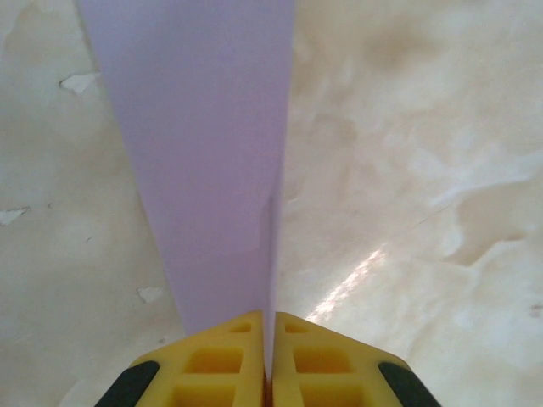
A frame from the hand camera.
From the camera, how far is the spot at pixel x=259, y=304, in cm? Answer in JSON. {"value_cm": 12.3}
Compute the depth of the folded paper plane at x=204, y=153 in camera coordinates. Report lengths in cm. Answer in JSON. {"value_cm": 12.1}
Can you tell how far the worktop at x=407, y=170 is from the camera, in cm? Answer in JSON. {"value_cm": 13.0}
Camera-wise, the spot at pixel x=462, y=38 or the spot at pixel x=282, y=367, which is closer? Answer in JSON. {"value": "spot at pixel x=282, y=367"}
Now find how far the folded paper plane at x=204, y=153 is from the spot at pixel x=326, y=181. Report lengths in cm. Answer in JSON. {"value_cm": 4.7}
